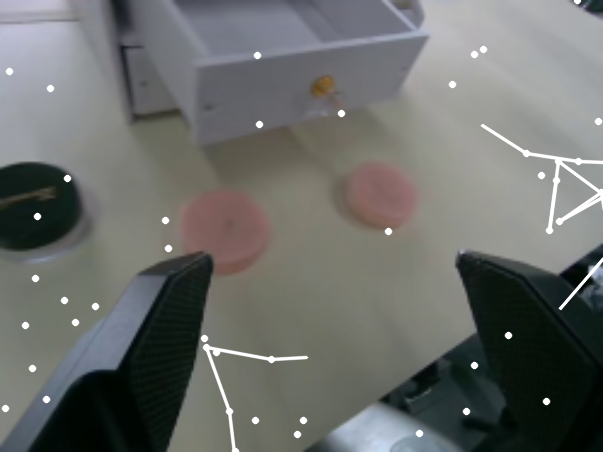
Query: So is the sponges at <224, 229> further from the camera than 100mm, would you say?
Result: yes
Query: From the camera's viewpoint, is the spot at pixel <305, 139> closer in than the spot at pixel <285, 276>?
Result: no
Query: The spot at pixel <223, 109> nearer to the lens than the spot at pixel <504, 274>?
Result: no
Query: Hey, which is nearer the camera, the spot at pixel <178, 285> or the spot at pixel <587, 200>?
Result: the spot at pixel <178, 285>
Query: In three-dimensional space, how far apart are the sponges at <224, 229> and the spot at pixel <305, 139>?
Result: 111mm
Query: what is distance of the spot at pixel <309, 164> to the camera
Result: 285mm
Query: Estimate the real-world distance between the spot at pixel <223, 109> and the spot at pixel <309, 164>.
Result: 114mm
